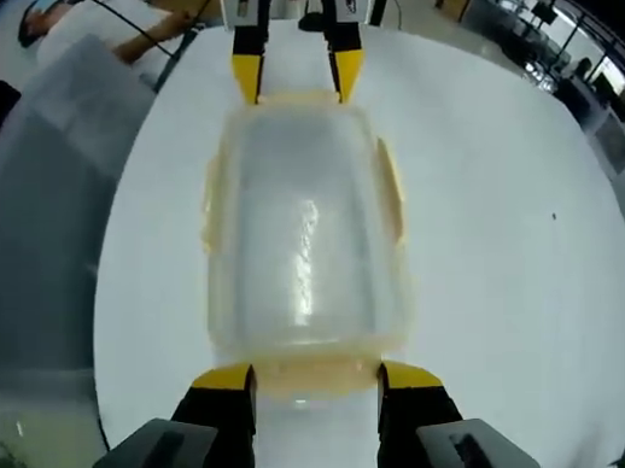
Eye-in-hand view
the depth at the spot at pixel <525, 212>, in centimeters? About 25.8 centimeters
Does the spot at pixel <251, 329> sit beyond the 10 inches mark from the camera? Nope
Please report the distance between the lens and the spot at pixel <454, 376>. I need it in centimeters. About 17.9 centimeters
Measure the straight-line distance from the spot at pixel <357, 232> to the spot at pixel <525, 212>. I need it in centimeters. About 26.3 centimeters
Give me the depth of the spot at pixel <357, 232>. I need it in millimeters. About 195 millimeters
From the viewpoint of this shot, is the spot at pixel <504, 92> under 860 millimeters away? Yep
